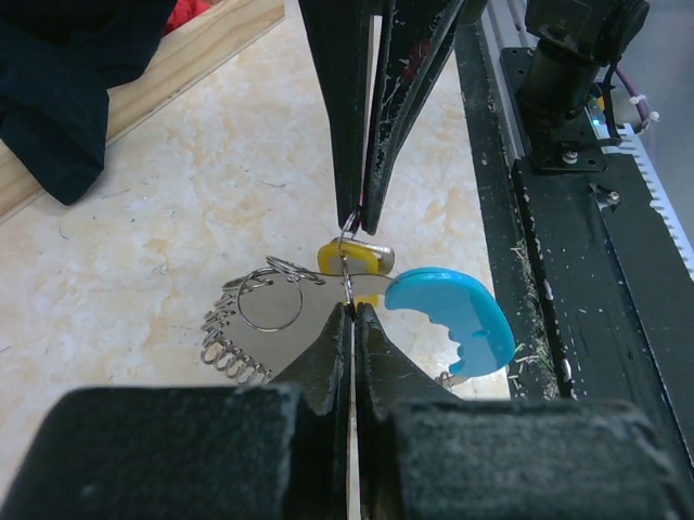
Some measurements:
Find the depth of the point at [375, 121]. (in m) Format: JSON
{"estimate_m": 0.116}

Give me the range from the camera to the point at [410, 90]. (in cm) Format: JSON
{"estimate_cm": 10.9}

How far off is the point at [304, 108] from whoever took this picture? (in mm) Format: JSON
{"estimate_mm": 449}

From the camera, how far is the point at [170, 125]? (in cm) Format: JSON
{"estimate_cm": 43.4}

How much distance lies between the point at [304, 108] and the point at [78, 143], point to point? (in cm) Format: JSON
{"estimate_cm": 21.3}

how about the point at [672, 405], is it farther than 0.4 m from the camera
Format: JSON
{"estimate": false}

